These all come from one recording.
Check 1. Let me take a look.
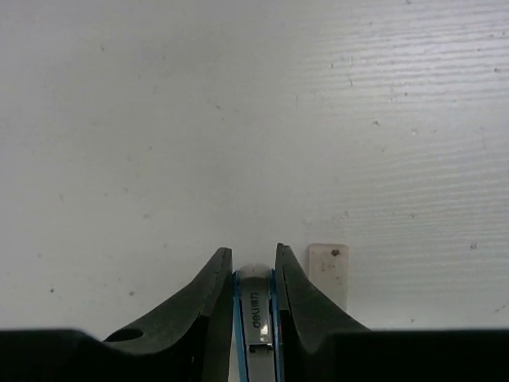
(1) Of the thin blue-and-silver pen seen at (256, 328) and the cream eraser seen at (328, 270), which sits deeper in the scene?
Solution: The cream eraser.
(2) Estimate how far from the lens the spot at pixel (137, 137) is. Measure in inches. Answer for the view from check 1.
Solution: Approx. 9.5 in.
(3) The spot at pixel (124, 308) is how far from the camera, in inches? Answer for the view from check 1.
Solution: Approx. 9.7 in.
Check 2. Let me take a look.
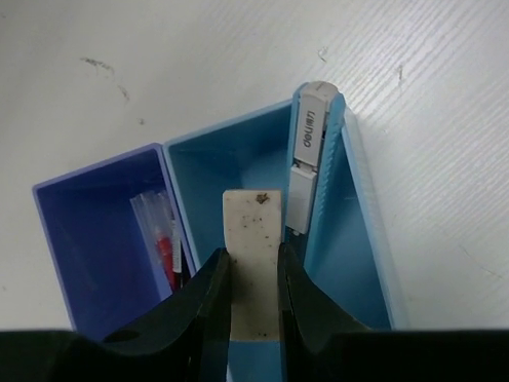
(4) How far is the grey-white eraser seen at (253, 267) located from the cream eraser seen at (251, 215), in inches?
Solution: Approx. 0.7 in.
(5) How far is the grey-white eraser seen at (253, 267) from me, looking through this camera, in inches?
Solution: Approx. 5.4 in.
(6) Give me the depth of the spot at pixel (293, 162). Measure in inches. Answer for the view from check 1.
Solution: Approx. 8.8 in.
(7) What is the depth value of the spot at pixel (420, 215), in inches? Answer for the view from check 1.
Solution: Approx. 8.3 in.
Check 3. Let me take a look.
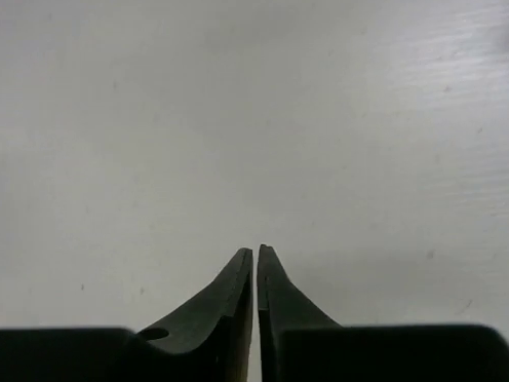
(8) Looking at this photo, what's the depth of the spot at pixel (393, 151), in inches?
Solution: Approx. 8.9 in.
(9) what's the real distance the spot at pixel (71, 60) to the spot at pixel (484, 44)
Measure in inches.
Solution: Approx. 10.7 in.
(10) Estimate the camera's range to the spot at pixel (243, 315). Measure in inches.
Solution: Approx. 3.5 in.
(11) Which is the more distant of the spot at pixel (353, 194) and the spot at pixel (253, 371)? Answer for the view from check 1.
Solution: The spot at pixel (353, 194).
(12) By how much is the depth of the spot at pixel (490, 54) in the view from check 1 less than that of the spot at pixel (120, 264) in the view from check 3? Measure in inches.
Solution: 3.8 in.
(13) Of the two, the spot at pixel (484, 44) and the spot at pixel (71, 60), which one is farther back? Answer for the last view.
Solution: The spot at pixel (71, 60).
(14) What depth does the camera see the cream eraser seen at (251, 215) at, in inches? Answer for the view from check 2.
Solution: Approx. 5.4 in.
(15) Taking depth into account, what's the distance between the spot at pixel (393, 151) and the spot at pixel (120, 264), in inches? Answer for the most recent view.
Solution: Approx. 8.0 in.
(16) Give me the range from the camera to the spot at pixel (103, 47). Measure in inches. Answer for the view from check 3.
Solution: Approx. 11.5 in.
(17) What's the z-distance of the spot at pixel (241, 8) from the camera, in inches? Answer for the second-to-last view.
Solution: Approx. 9.1 in.
